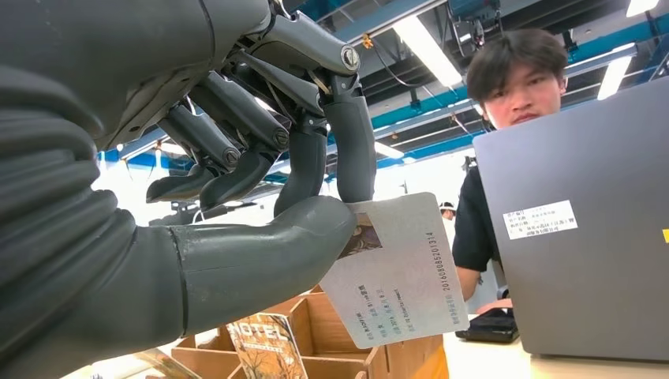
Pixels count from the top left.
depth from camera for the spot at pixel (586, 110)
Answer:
0.308 metres
